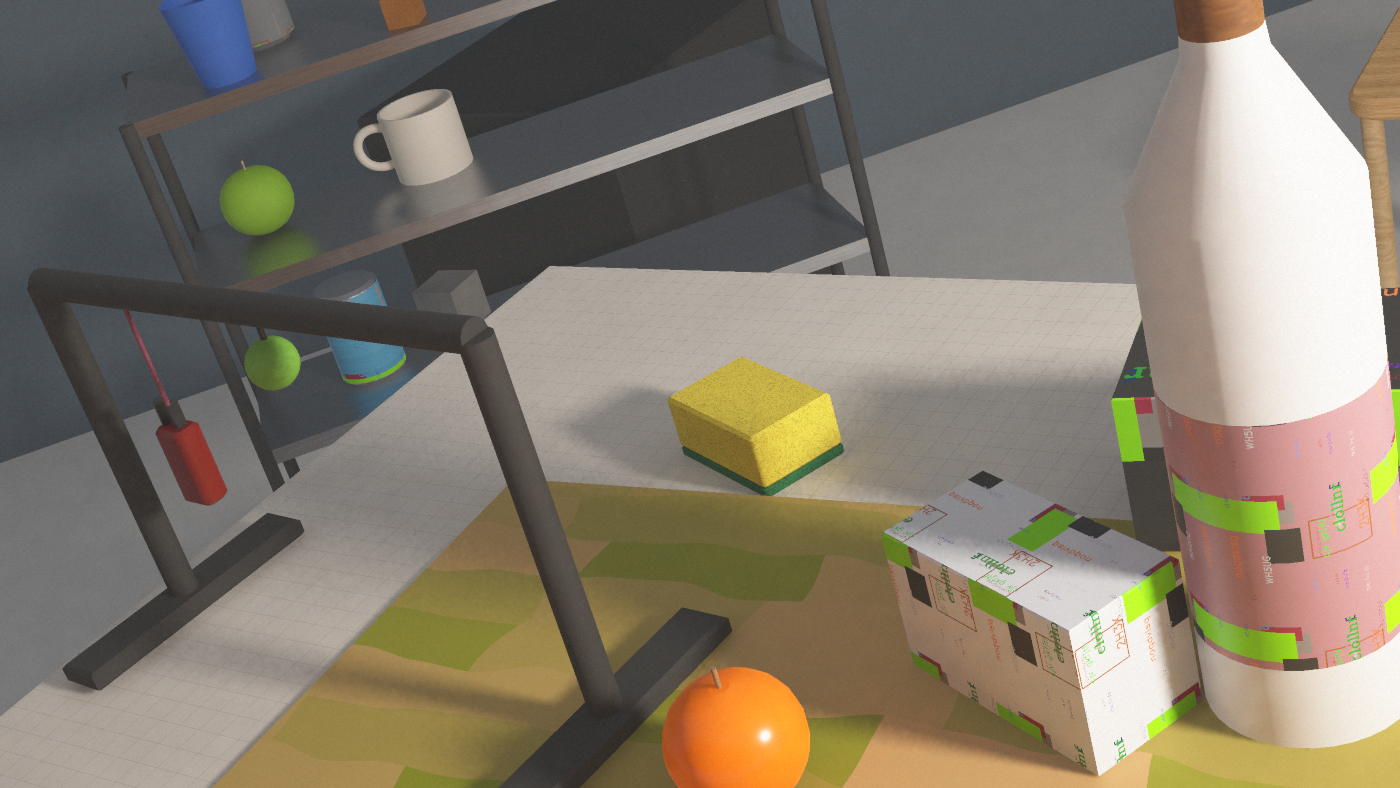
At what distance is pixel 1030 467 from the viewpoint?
1.017 m

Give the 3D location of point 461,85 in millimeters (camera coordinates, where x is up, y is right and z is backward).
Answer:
(442, -342, -2725)

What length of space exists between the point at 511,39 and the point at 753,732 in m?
2.200

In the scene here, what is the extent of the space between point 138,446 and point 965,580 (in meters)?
2.998

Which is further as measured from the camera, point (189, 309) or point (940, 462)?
point (940, 462)

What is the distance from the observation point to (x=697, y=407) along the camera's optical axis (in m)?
1.088

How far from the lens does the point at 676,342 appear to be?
126.3 cm

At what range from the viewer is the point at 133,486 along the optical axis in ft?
3.507

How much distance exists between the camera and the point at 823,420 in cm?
106.5

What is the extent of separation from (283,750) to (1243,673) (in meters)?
0.476

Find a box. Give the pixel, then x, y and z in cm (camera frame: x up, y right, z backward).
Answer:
[1045, 618], at (-9.1, 14.0, -76.8)

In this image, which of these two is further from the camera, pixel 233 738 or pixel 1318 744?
pixel 233 738

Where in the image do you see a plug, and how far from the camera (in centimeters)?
[188, 455], 101.4 centimeters

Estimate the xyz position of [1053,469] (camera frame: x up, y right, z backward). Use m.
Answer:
(-0.040, 0.188, -1.010)

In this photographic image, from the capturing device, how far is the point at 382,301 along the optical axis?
6.845 feet

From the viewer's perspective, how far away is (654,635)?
3.098 feet

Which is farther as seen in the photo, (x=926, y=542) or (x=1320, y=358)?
(x=926, y=542)

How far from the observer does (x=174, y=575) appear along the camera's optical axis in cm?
109.7

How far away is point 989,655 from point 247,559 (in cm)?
49.7
